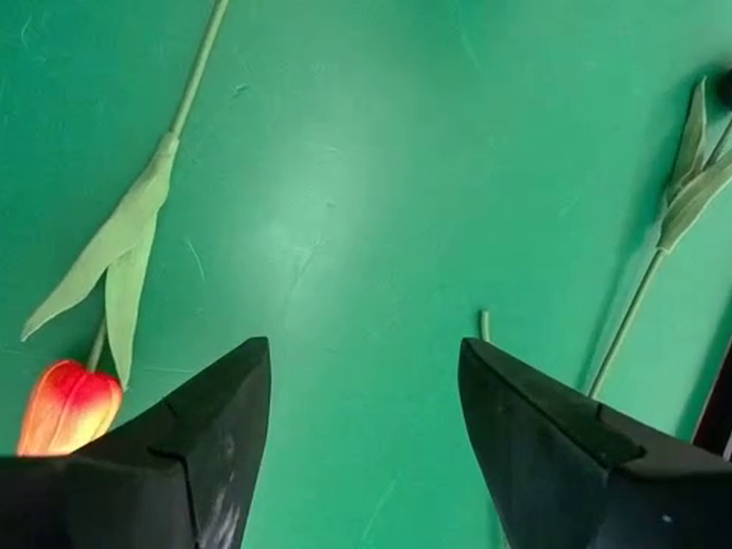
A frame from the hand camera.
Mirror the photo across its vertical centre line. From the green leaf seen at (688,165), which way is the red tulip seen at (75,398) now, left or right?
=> right
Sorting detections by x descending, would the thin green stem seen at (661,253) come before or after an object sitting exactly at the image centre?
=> before
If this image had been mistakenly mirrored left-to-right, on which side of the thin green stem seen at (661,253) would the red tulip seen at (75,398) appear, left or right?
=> right
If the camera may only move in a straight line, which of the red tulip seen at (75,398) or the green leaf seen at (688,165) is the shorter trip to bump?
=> the red tulip
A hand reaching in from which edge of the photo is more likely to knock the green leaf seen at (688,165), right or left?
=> right
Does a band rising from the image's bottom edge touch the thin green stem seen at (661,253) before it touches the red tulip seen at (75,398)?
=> no
